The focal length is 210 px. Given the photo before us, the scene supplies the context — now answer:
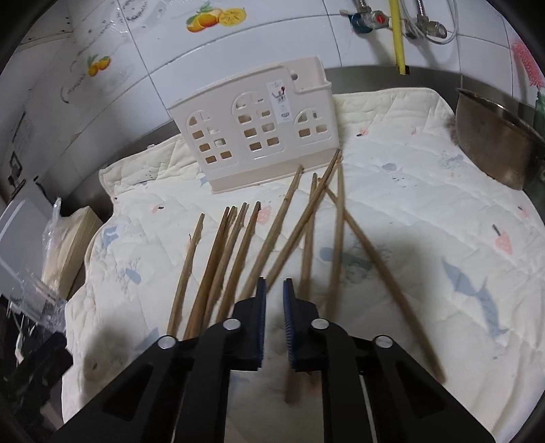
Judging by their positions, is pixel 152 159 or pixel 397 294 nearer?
pixel 397 294

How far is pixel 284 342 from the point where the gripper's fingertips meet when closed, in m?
0.044

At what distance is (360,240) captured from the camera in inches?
6.75

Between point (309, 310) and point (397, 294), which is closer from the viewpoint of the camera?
point (309, 310)

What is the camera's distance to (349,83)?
0.278 meters

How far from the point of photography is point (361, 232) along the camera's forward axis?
175 millimetres

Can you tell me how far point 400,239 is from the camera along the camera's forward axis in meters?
0.160

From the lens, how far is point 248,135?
0.749ft

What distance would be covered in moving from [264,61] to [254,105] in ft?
0.541

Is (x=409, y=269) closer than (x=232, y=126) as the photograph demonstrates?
Yes

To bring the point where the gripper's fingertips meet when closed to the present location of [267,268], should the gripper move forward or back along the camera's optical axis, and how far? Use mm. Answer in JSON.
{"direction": "forward", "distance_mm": 54}

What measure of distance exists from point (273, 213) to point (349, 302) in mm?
124

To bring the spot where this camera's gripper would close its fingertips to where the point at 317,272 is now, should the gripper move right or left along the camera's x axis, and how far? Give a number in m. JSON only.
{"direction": "right", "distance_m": 0.036}

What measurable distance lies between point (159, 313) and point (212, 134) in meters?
0.210

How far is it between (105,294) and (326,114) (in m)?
0.380

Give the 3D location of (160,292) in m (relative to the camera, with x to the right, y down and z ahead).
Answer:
(-0.121, 0.066, 0.200)

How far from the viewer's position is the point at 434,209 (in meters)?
0.166

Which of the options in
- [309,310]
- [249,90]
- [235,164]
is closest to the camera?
[309,310]

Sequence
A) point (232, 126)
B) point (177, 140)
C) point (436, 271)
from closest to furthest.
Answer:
point (436, 271) → point (232, 126) → point (177, 140)

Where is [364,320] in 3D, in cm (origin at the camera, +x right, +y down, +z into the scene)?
(6.5, 6.2, 12.8)

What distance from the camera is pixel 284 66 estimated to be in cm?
16.6

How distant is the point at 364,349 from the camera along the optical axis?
0.067m

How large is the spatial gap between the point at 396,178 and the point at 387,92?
0.207 metres

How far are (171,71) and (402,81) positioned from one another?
42.1 cm

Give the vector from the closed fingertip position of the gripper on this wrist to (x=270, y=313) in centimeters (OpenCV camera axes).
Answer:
(-0.2, 2.7, 2.5)

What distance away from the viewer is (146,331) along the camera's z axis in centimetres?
17.0

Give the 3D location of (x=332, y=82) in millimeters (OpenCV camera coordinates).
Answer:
(104, -254, 279)
